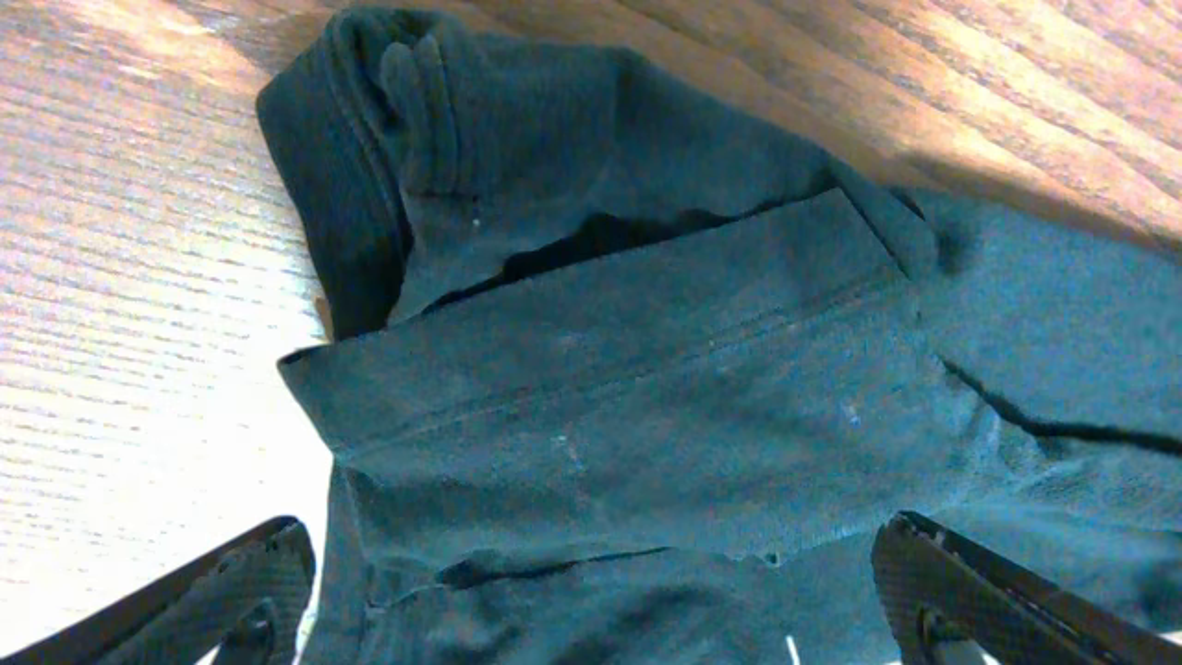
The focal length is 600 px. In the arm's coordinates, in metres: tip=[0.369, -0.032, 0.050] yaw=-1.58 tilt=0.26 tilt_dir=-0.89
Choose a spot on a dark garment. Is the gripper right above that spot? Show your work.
Dark garment: at (699, 351)
Where the gripper would land: (558, 444)
Offset right in the image ≈ 0.031 m
Offset up in the image ≈ 0.019 m
Image right, in the arm's axes = (cos(yaw), sin(yaw)) = (cos(-1.58), sin(-1.58)) = (-0.009, -1.000)
Image up, in the arm's axes = (-sin(yaw), cos(yaw)) = (1.000, -0.009)
Move = offset right * image right + offset up * image up = 0.031 * (-0.009, -1.000) + 0.019 * (1.000, -0.009) = (0.019, -0.031) m
Target = tip + move = (0.369, -0.032) + (0.019, -0.031) = (0.388, -0.063) m
Distance to move = sqrt(0.019^2 + (-0.031)^2) = 0.036 m
Lined up (within 0.02 m)? 0.036 >= 0.02, so no
